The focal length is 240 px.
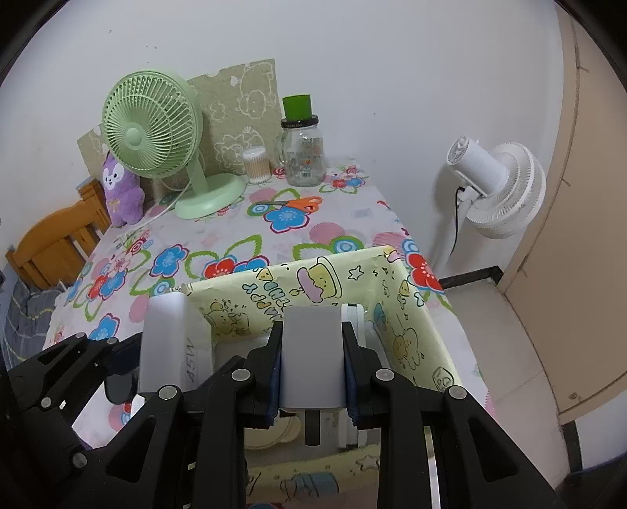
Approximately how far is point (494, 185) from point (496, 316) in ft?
2.739

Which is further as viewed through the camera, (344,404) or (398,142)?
(398,142)

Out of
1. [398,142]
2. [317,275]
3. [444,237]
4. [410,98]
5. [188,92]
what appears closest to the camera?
[317,275]

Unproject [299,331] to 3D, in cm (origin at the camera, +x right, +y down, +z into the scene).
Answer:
(-0.5, 2.6, 9.9)

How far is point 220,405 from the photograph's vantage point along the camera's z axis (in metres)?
0.061

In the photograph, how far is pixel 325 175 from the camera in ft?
1.597

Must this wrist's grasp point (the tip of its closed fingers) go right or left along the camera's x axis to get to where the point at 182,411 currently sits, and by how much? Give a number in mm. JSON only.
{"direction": "left", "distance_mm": 43}

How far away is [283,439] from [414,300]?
149mm

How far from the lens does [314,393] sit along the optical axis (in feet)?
0.268

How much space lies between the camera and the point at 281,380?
3.37 inches

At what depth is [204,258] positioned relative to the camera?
35.4cm

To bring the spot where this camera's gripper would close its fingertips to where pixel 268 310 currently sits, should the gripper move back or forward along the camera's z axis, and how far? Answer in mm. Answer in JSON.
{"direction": "forward", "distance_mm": 75}

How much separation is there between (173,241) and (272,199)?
210 mm

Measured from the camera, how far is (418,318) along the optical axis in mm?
146

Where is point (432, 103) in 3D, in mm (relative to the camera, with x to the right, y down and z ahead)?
(319, -434, 470)

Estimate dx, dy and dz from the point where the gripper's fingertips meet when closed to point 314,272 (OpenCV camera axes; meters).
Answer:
(0.001, -0.033, 0.059)

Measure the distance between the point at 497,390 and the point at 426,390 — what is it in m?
1.099

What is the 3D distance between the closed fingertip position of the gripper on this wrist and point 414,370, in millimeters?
84

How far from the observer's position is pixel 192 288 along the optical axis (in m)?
0.178

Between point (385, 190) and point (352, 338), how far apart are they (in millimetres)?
646

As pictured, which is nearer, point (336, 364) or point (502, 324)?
point (336, 364)

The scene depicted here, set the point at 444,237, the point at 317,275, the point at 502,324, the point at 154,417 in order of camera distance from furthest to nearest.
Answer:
the point at 502,324, the point at 444,237, the point at 317,275, the point at 154,417

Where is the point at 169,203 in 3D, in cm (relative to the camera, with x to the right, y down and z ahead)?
(-36.2, -16.5, 52.1)

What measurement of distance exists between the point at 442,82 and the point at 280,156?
0.487m

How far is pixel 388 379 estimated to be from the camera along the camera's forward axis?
0.243ft

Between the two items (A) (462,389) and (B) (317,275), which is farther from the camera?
(B) (317,275)

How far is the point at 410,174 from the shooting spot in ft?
2.053
